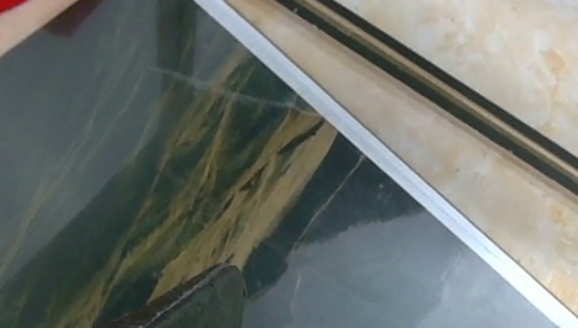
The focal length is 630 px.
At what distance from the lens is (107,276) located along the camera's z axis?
365 mm

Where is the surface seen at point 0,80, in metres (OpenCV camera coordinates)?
(-0.160, -0.046, 0.400)

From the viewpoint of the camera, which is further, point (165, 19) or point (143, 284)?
point (165, 19)

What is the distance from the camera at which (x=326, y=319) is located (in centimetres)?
35.9

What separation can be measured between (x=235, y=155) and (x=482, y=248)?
160 mm

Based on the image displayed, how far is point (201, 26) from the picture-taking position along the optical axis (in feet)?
1.359

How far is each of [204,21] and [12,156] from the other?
0.134 metres

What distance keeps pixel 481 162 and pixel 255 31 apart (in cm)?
16.6

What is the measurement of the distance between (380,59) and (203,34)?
4.42 inches

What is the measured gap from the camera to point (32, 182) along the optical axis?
0.381 metres

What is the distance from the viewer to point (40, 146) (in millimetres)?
388

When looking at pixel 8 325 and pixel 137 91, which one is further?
pixel 137 91

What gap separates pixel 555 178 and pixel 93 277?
28.4 cm

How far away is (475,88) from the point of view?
0.411 m

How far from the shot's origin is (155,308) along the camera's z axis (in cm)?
11.5

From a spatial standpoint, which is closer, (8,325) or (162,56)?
(8,325)

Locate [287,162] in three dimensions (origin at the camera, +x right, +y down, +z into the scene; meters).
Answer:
(0.001, -0.001, 0.388)

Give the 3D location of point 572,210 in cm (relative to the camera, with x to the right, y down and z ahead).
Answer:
(18.5, 3.0, 38.5)

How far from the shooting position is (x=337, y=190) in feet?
1.257

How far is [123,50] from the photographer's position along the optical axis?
1.338ft

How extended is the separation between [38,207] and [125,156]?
0.172 ft
